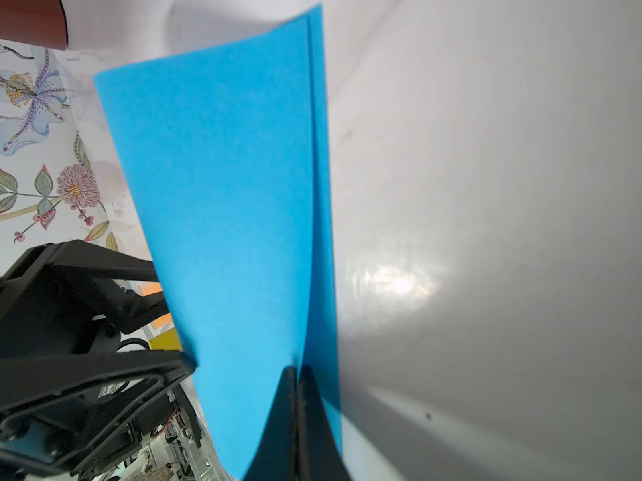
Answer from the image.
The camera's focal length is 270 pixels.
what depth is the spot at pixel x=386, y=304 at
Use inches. approx. 2.5 in
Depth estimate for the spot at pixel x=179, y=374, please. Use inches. approx. 4.8 in
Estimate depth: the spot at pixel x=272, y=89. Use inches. approx. 2.3 in
